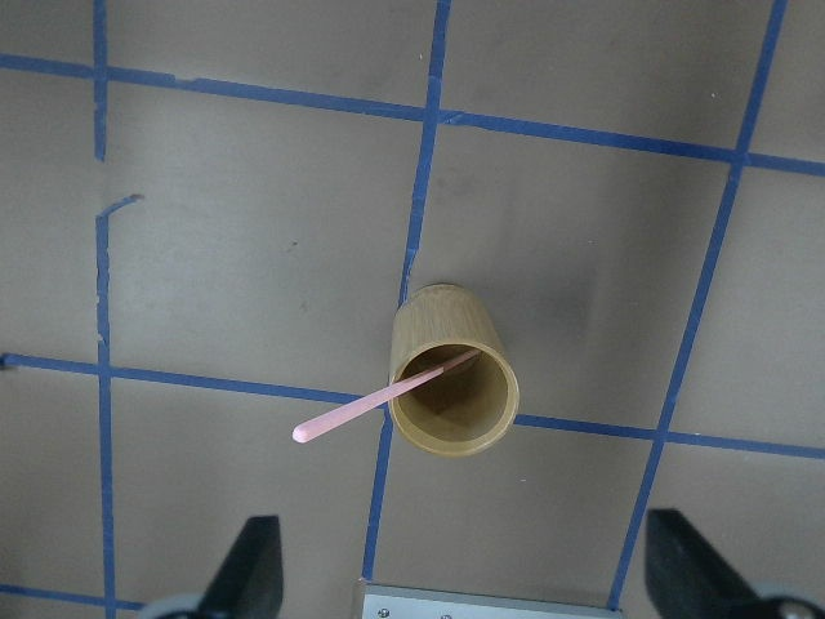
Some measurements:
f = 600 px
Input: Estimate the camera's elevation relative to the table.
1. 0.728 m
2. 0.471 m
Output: 2
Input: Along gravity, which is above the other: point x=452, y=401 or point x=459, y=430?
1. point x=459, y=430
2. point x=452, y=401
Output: 1
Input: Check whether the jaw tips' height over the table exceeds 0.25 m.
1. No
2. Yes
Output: 2
